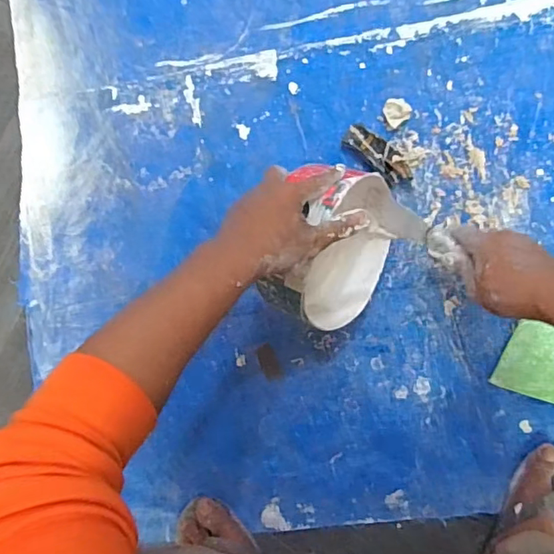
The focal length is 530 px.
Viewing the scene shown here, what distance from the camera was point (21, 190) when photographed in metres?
0.738

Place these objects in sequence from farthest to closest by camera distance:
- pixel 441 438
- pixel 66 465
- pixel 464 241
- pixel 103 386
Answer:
1. pixel 441 438
2. pixel 464 241
3. pixel 103 386
4. pixel 66 465

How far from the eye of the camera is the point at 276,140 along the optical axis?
2.367 feet

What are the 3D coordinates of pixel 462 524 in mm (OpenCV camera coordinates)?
(234, 312, 643)

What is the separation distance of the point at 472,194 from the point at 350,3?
0.992ft

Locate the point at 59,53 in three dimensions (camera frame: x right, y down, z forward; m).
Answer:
(-0.304, -0.310, 0.753)

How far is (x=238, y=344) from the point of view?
2.273 feet

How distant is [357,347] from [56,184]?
46.8 centimetres

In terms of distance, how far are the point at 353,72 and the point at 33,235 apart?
48.6cm

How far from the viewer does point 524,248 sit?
1.698 ft

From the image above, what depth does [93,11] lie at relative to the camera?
0.758 meters

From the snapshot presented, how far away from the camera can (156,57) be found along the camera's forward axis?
2.445ft

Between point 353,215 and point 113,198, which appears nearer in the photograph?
point 353,215

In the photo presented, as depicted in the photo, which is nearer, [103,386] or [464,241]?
[103,386]

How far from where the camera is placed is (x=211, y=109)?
728 mm

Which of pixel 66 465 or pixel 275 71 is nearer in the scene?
pixel 66 465

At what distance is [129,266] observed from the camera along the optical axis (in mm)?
710

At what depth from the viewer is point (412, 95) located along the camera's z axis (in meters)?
0.711

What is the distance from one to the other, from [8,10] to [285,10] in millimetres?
392

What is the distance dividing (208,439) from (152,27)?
0.568 metres

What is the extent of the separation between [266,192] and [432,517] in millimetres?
459

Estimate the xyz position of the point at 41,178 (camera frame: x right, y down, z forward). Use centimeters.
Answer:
(-32.7, -13.5, 73.6)

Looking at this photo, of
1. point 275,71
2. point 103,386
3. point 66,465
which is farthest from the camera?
point 275,71
